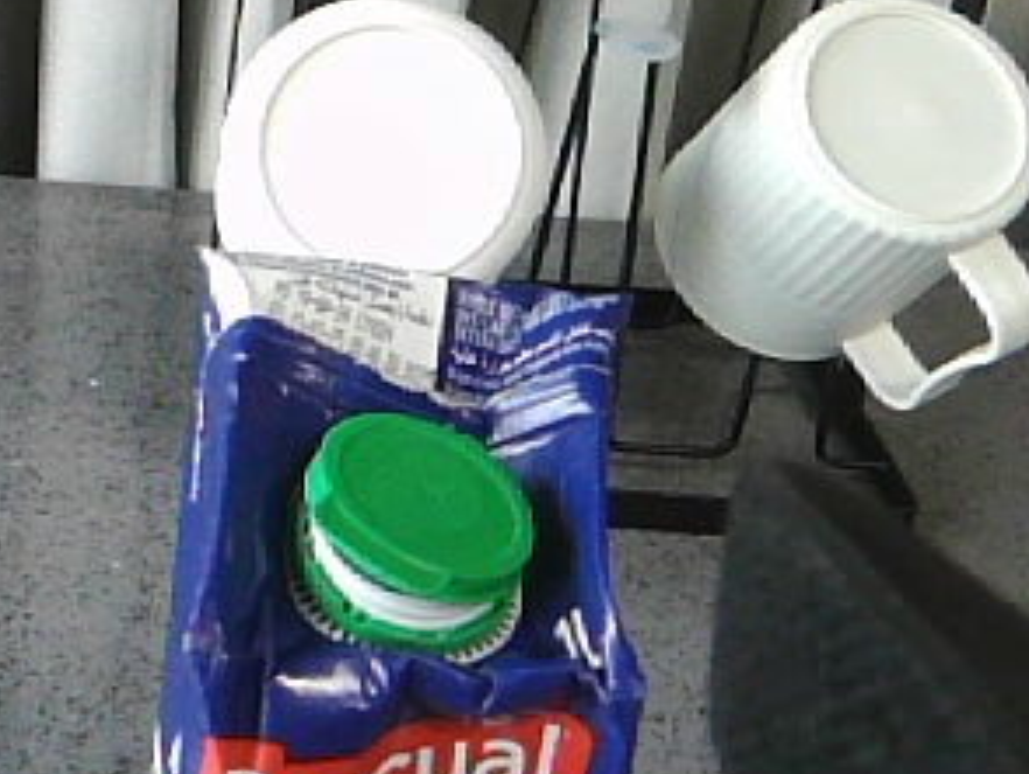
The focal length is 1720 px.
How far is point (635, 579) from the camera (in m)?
0.51
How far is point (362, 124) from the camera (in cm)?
44.6
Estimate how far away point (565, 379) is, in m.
0.24
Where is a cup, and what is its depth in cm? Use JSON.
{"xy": [862, 169], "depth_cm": 45.4}
